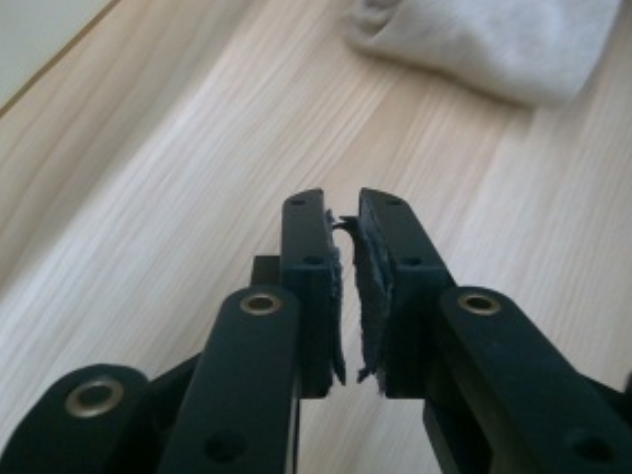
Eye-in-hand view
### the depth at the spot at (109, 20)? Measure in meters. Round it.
0.18 m

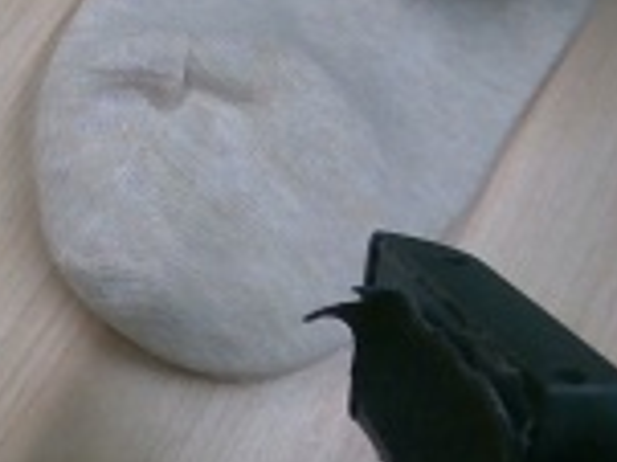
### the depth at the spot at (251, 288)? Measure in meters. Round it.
0.16 m

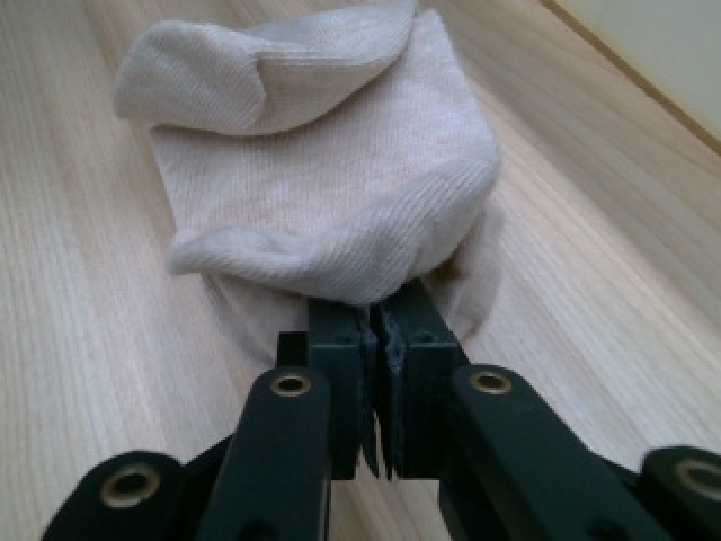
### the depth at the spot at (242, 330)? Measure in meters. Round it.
0.11 m

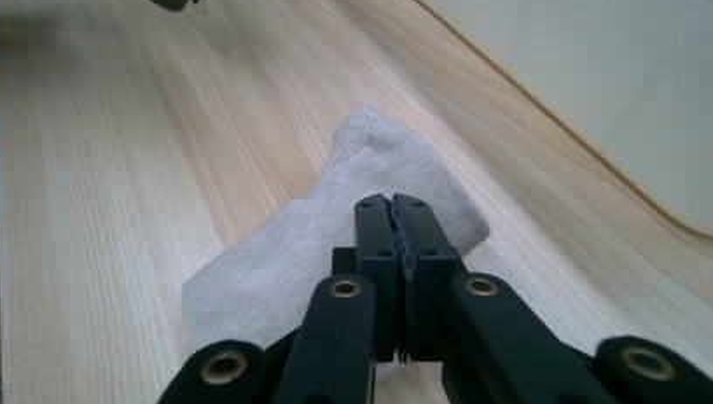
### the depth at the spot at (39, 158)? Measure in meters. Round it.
0.18 m

